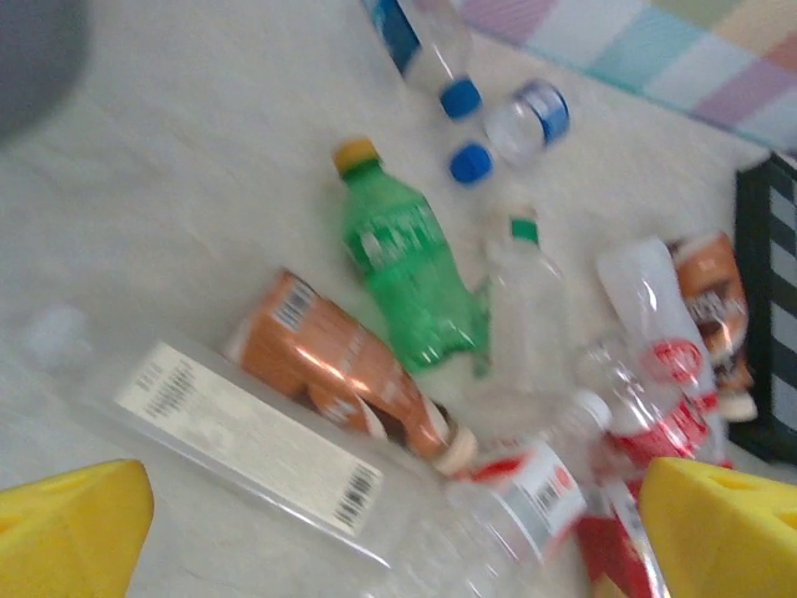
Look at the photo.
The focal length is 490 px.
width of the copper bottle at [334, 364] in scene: 5.2 centimeters.
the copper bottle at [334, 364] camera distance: 25.6 centimeters.
